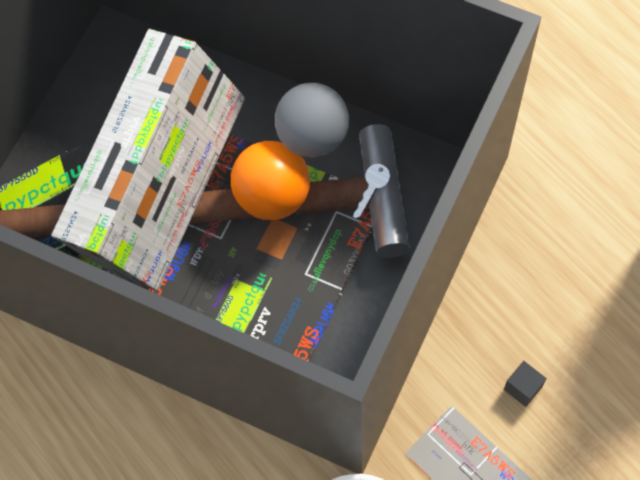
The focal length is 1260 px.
Does the key at column 374, row 183 fall at a range of less than 620 millimetres from the camera? Write 1 for yes and 0 for no.

0

What's the range from the camera to the ball at column 311, row 120? Reply in plain English.

About 933 millimetres.

Quick check: how far is the surface at column 168, row 1 from the surface at column 553, row 316? Reply in plain English.

418 millimetres or so.

